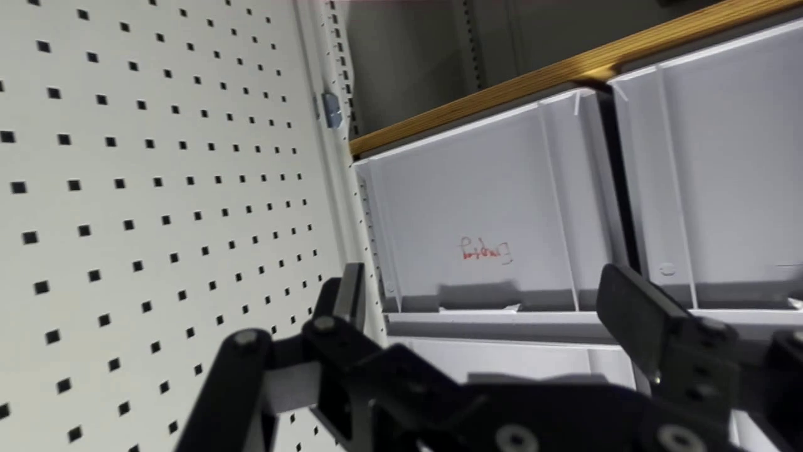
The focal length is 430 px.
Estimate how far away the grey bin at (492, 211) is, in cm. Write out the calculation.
Actual size ≈ 26.8 cm
Edge pixels: (474, 121), (513, 306)
Size in pixels = sqrt((513 - 474)^2 + (306 - 121)^2) = 189 px
Distance from the camera = focal length * actual size / size in pixels = 430 * 26.8 / 189 = 61.0 cm
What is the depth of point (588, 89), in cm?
50.5
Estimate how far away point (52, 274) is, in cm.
33.0
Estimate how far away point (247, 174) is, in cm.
53.5
